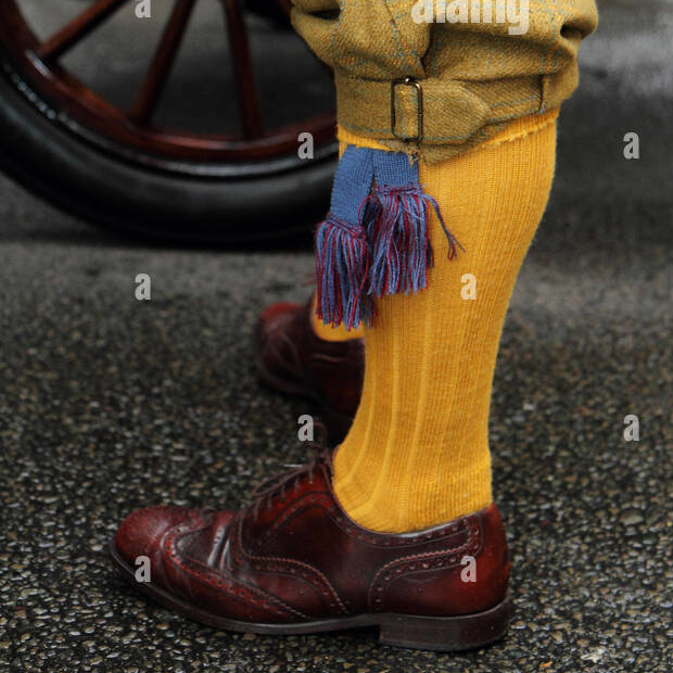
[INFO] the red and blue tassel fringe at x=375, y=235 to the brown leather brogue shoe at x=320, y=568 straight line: 0.28 meters
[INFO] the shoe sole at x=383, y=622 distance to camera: 1.69 meters
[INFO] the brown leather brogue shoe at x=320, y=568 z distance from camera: 1.69 meters
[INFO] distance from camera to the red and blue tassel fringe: 1.58 meters
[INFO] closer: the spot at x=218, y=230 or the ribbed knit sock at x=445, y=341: the ribbed knit sock at x=445, y=341
